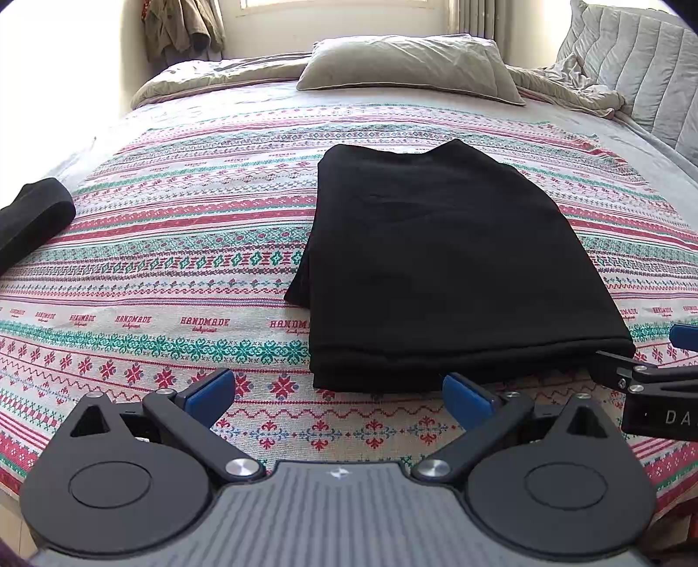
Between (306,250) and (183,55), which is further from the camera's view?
(183,55)

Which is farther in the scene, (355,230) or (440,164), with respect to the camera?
(440,164)

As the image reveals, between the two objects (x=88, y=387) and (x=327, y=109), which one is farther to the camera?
(x=327, y=109)

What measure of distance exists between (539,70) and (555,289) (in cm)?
161.1

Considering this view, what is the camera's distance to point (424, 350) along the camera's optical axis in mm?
188

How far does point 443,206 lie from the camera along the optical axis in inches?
11.65

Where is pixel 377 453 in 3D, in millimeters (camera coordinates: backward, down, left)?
(-169, 84, -23)

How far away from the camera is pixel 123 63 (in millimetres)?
1258

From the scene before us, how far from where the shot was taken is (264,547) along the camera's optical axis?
0.04 meters

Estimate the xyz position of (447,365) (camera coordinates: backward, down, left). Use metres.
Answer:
(-0.182, 0.036, -0.065)

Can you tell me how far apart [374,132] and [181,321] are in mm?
441

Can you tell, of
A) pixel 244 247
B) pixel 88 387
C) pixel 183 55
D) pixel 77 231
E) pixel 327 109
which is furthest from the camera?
pixel 183 55

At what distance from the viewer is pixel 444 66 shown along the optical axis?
2.346ft

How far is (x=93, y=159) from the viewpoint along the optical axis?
57.3cm

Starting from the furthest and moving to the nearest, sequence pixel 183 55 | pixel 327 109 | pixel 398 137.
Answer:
pixel 183 55 > pixel 327 109 > pixel 398 137

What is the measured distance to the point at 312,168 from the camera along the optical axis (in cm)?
41.2

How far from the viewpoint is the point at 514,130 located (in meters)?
0.55

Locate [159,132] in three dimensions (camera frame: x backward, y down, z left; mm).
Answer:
(-640, -420, 434)

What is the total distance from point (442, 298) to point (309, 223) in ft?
0.52

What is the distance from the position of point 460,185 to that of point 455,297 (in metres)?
0.17

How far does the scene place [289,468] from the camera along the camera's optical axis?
62mm

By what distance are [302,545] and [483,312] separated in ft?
0.65

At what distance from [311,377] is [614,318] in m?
0.24
